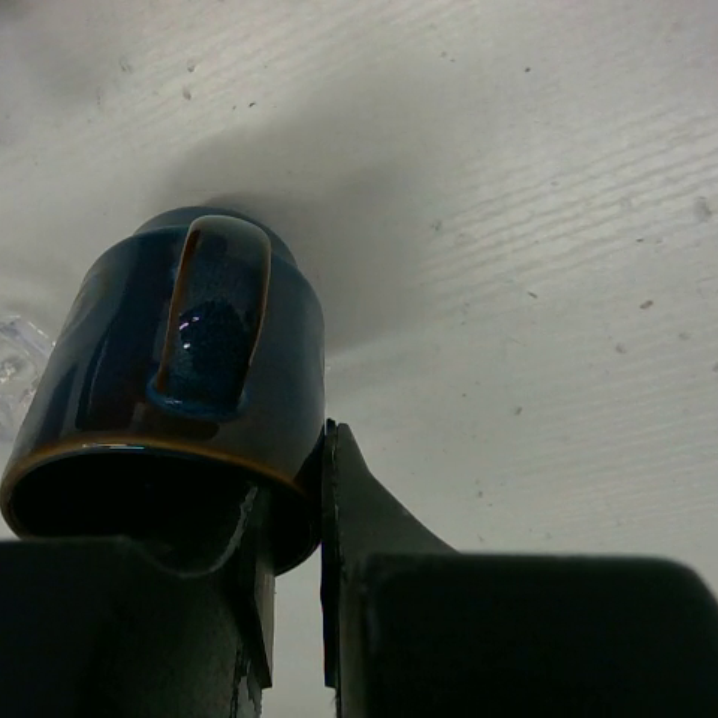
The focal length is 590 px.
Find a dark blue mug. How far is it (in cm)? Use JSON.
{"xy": [180, 395], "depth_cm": 10.3}
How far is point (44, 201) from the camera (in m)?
0.178
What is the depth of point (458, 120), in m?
0.155
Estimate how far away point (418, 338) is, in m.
0.184
